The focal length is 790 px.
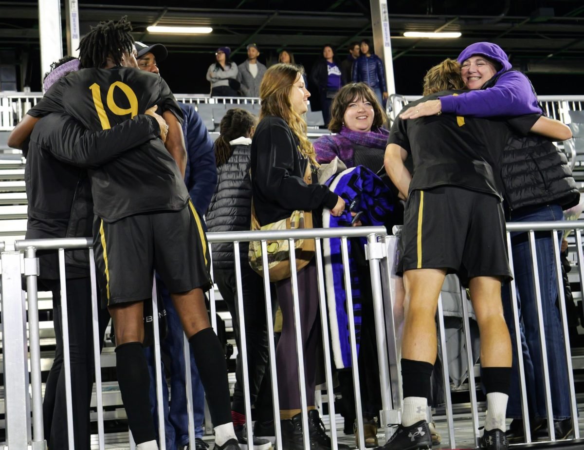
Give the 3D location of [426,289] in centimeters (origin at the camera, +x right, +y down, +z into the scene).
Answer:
(50, 24, 293)

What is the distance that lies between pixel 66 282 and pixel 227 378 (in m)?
0.71

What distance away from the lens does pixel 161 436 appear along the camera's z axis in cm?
279

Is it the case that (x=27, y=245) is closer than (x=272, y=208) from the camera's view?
Yes

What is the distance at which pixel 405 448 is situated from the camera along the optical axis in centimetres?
285

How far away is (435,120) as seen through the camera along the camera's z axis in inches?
125

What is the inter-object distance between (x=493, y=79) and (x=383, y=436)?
5.84 ft

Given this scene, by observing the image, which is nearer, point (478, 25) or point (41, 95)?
point (41, 95)

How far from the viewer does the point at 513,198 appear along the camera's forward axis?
3418 mm

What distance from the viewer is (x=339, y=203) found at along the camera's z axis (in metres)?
3.37

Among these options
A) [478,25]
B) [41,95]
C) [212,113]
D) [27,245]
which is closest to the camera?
[27,245]

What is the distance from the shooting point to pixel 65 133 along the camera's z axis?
2.80 meters

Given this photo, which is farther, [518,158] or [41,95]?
[41,95]

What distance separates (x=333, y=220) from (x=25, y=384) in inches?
56.4

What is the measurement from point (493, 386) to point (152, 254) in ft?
4.39

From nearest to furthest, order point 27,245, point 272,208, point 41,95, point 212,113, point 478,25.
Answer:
1. point 27,245
2. point 272,208
3. point 41,95
4. point 212,113
5. point 478,25

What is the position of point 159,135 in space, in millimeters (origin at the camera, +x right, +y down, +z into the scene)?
(-481, -324, 2854)

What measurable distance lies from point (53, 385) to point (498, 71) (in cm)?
227

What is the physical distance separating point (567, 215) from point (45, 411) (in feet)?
9.93

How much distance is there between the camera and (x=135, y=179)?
273cm

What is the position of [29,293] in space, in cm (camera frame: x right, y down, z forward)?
(-93, 24, 278)

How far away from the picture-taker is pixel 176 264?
2.69m

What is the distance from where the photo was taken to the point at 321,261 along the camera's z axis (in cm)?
305
